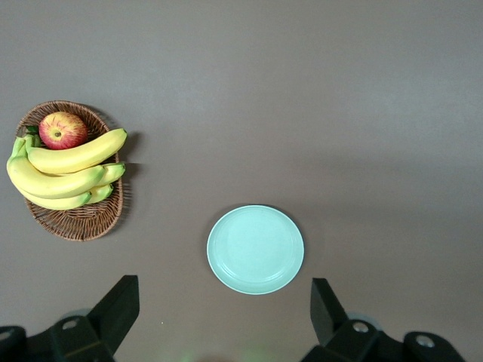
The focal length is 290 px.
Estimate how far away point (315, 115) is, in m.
0.563
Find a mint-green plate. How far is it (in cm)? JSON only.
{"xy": [255, 249], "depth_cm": 62.1}
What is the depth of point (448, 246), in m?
0.609
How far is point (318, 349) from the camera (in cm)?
8.6
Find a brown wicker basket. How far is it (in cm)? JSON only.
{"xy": [75, 223], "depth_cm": 61.3}
